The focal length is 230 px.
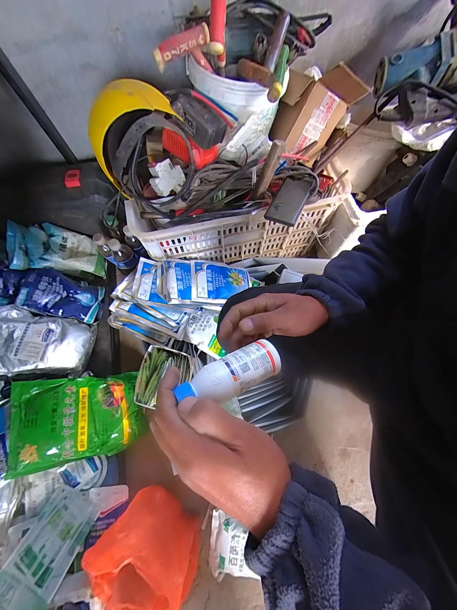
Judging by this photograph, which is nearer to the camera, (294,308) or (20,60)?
(294,308)

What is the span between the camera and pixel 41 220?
71.5 centimetres

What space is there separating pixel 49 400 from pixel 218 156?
0.783 meters

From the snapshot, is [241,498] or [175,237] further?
[175,237]

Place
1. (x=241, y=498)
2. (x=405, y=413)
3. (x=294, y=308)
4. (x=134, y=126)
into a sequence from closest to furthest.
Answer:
(x=241, y=498)
(x=294, y=308)
(x=405, y=413)
(x=134, y=126)

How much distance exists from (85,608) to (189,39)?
114.1 cm

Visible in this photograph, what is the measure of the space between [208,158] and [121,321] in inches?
19.66

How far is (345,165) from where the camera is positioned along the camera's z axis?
0.687 m

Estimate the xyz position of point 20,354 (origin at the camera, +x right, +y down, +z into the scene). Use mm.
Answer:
(-553, 131, 600)

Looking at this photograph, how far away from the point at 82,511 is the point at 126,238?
2.440ft

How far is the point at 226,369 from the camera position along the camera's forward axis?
0.761 ft

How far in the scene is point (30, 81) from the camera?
1.902ft

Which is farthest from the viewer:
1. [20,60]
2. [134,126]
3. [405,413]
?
[20,60]

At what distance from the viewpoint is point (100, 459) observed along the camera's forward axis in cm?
62.1

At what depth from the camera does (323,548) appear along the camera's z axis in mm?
147

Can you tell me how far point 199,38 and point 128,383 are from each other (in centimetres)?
81.0

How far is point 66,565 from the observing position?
0.501 metres

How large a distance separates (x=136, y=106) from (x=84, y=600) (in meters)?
1.023

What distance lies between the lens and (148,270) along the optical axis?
0.664 metres

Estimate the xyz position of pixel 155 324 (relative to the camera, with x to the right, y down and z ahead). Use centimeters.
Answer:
(-20.6, 5.5, 64.0)

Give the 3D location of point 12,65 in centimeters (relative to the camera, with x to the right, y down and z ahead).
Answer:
(-52.5, -58.2, 54.9)

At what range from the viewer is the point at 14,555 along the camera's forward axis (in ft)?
1.666

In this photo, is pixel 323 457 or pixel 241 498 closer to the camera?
pixel 241 498
